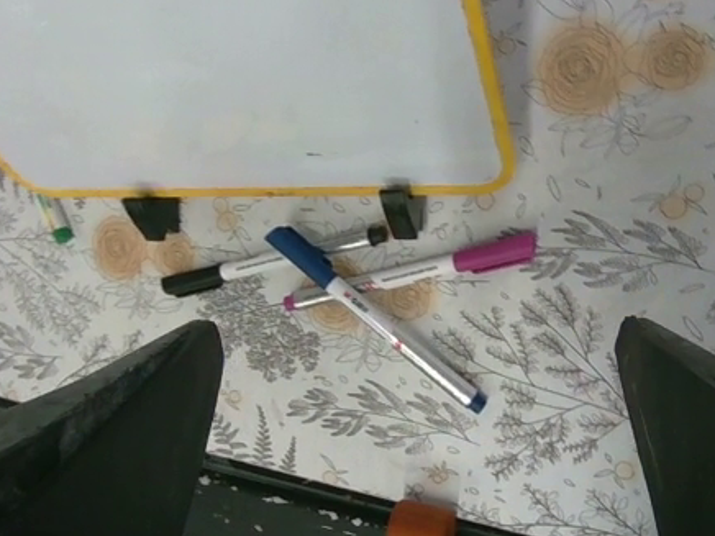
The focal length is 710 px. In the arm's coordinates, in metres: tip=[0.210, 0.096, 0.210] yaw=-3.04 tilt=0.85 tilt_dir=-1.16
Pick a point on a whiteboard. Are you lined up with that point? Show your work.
Whiteboard: at (181, 13)
Where the gripper would land, going straight down: (563, 251)
Gap right in the image ≈ -0.139 m
Gap up in the image ≈ 0.102 m
Image right, in the arm's axes = (cos(yaw), sin(yaw)) = (cos(-3.04), sin(-3.04)) = (-0.995, -0.101)
Image up, in the arm's axes = (-sin(yaw), cos(yaw)) = (0.101, -0.995)
Move = gap right · image right + gap up · image up = -0.139 · (-0.995, -0.101) + 0.102 · (0.101, -0.995) = (0.149, -0.087) m
Goal = tip + move = (0.210, 0.096) + (0.149, -0.087) = (0.359, 0.009) m
Length of the move = √(0.149² + (-0.087)²) = 0.173 m
Lined up (within 0.02 m)? 0.173 ≥ 0.02, so no
